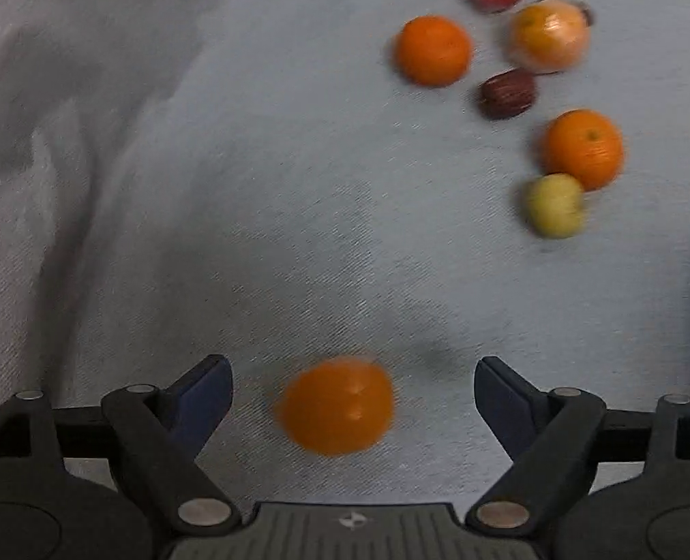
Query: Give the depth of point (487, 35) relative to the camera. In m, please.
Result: 0.251
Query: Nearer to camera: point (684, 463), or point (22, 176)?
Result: point (684, 463)
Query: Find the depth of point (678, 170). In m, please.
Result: 0.219
